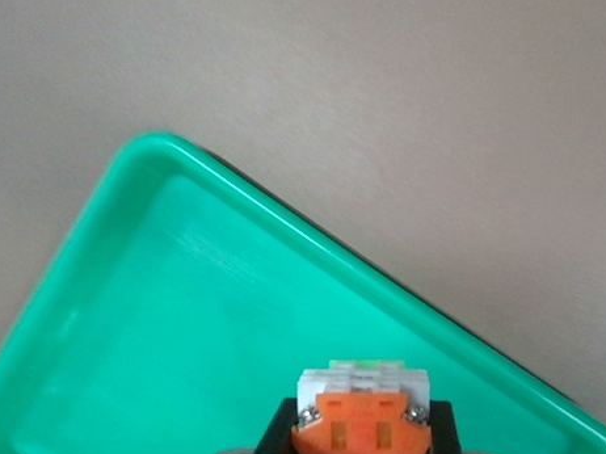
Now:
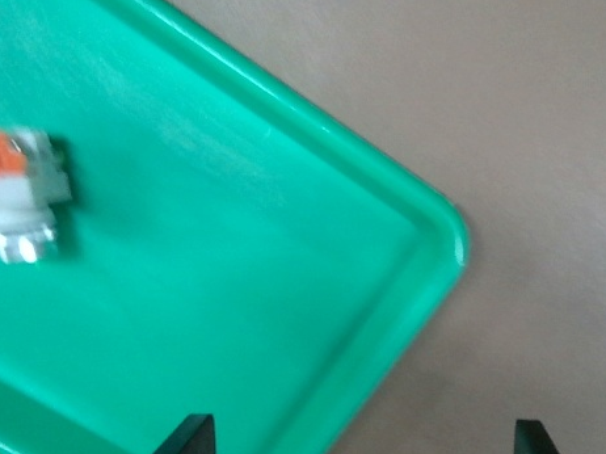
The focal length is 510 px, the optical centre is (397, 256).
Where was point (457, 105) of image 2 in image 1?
out of view
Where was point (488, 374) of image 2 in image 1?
out of view
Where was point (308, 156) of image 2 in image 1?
[479, 381]
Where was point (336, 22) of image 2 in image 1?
[506, 276]
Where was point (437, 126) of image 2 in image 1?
[589, 357]
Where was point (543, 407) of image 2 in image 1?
out of view
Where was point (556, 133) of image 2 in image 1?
out of view
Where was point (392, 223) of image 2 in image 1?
[550, 437]
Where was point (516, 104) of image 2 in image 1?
out of view
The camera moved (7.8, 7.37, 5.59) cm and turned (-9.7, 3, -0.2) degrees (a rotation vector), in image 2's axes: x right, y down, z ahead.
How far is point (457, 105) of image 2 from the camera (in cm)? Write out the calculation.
Same point in image 1: out of view, so can't triangulate
Depth by eye ≈ 25.4 cm
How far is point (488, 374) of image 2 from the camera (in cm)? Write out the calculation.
Same point in image 1: out of view, so can't triangulate
Depth by eye ≈ 29.3 cm
